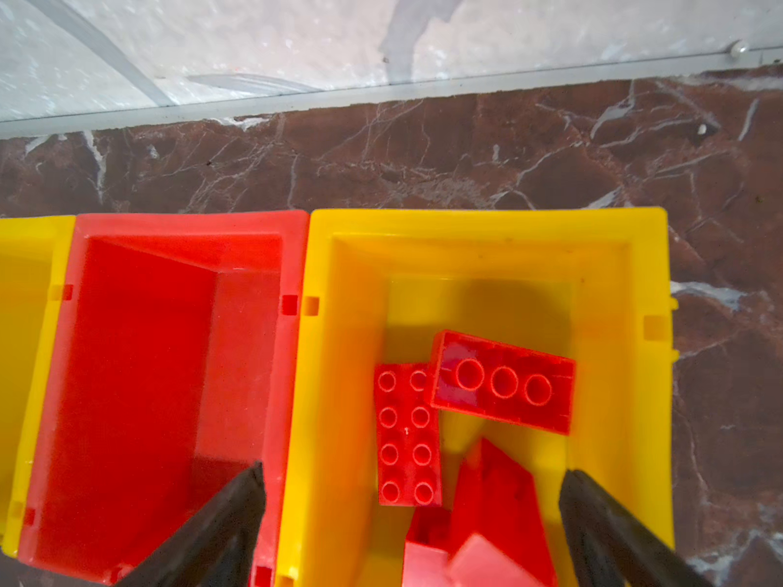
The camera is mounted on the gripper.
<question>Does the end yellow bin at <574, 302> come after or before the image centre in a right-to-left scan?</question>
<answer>before</answer>
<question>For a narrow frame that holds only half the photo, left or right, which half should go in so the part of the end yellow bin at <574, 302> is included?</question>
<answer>right</answer>
